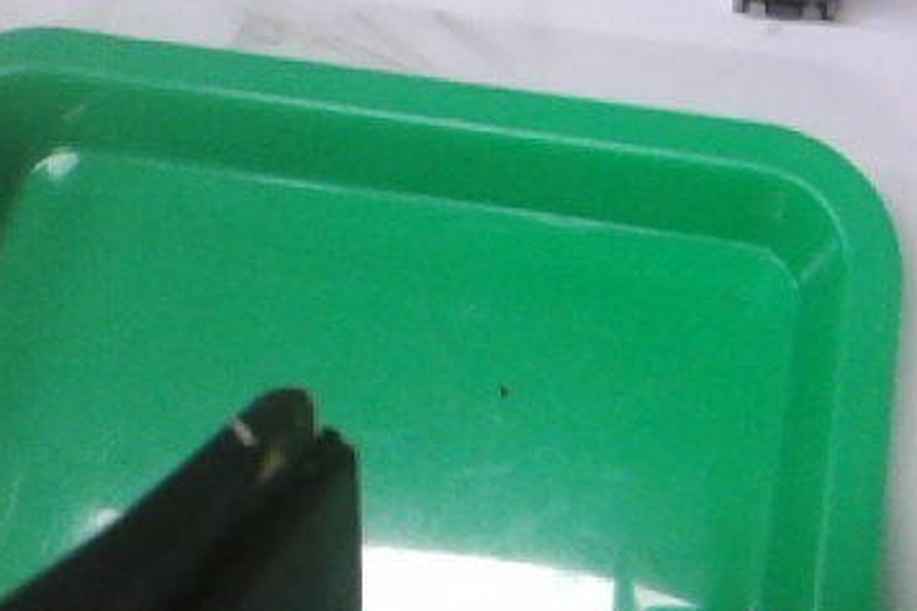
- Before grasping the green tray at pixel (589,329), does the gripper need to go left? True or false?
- True
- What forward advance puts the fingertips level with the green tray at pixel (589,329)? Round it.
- 7 in
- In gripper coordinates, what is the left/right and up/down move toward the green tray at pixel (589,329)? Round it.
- Left by 1 in and down by 4 in
